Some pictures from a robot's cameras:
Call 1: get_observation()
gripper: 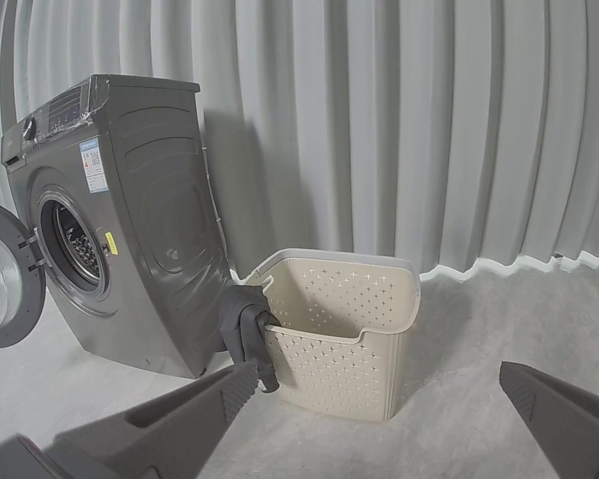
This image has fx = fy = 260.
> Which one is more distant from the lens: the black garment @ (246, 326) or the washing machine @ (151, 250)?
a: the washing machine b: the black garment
a
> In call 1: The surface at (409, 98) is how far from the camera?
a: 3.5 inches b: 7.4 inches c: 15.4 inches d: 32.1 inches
d
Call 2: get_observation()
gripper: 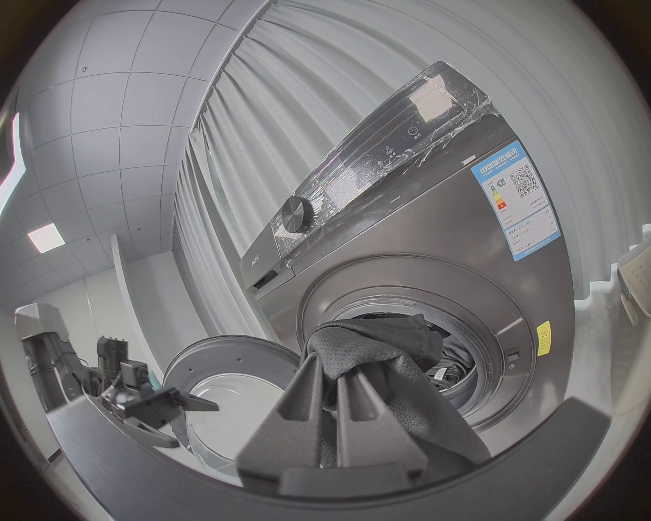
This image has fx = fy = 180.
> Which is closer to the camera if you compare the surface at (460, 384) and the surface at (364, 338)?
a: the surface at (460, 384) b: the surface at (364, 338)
b
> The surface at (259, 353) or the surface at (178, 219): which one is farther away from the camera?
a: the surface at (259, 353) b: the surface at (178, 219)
b
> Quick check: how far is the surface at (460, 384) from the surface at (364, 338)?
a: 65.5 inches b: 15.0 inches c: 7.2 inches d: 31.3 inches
b
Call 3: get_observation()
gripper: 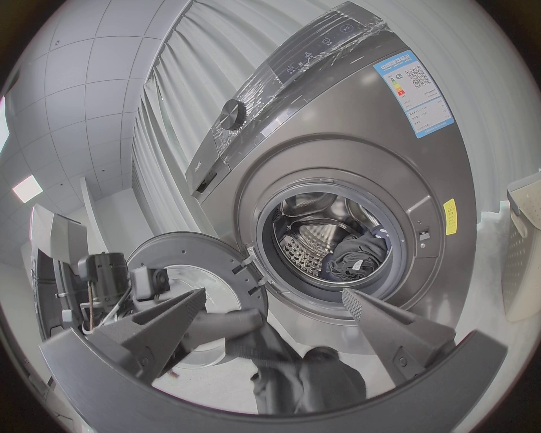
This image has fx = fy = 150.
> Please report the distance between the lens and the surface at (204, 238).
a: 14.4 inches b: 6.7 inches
a
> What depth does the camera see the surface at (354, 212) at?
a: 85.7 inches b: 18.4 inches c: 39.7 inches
b
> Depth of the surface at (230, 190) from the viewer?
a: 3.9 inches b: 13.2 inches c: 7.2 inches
b
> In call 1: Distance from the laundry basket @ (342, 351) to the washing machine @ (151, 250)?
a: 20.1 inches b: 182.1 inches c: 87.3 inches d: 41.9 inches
a
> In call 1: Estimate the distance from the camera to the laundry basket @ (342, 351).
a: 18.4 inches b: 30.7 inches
a
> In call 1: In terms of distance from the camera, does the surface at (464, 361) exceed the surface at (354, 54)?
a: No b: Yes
a
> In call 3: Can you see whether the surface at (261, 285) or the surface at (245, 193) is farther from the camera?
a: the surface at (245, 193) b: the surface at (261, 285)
b
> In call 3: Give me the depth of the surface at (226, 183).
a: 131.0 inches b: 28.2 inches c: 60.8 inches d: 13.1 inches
d
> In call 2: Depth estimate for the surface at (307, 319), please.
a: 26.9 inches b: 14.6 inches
b
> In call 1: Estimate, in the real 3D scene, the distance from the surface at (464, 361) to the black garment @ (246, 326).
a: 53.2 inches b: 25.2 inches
b
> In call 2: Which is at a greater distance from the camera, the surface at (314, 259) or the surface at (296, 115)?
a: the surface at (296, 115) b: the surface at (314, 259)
a
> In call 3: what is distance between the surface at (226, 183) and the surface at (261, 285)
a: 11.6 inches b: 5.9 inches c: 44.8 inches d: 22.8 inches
a
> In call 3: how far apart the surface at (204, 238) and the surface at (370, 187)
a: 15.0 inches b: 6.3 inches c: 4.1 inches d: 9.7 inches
a
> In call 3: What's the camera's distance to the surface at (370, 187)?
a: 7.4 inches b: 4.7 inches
a
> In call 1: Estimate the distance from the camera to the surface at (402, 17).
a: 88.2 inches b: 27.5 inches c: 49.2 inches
b
